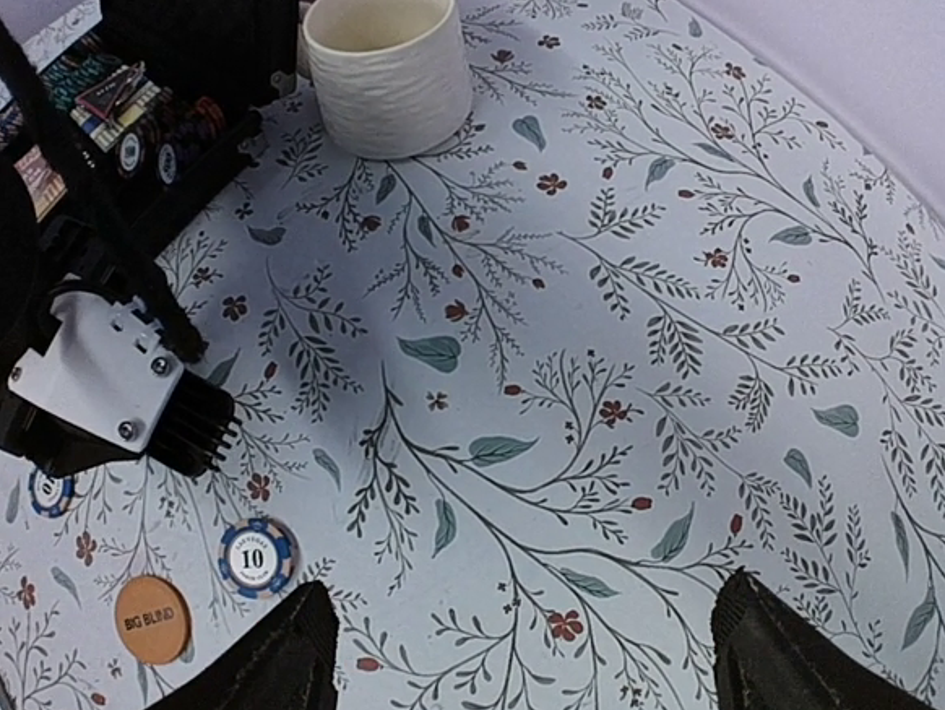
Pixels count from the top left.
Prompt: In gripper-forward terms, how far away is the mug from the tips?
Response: approximately 23.2 centimetres

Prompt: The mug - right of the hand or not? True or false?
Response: false

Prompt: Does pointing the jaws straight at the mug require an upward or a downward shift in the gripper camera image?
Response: up

